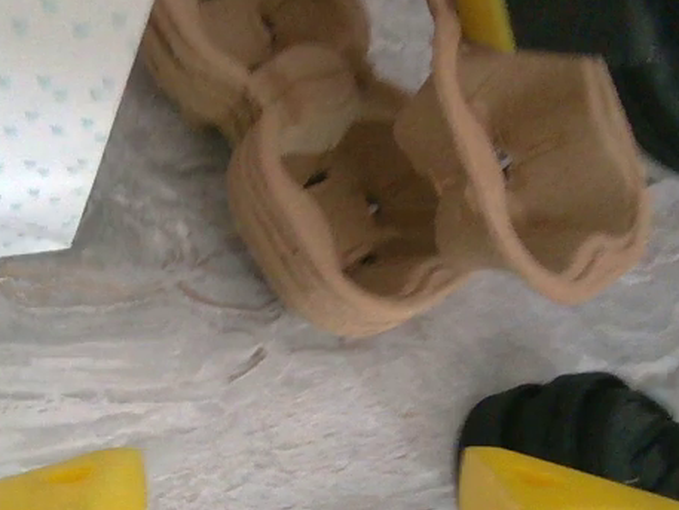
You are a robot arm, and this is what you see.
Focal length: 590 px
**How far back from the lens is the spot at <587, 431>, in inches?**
About 10.4 in

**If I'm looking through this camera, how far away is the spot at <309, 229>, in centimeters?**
About 21.7 cm

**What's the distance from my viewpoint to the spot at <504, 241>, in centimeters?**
About 17.4 cm

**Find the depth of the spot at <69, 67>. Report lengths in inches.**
About 5.4 in

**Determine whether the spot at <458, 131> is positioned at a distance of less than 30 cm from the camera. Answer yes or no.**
Yes

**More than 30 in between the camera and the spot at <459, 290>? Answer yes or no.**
No

